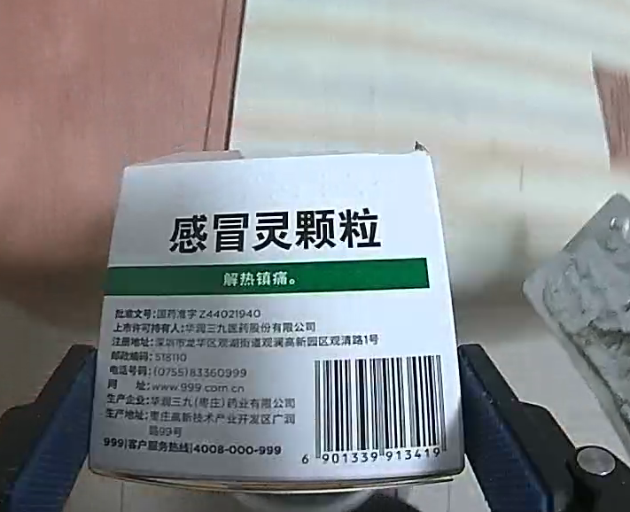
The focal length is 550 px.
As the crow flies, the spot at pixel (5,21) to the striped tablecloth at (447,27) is 28.0 cm.
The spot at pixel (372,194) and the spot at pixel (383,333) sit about 3.0 cm from each other.
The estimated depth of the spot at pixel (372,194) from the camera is 11.7 cm.
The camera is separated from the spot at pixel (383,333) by 10.8 cm.
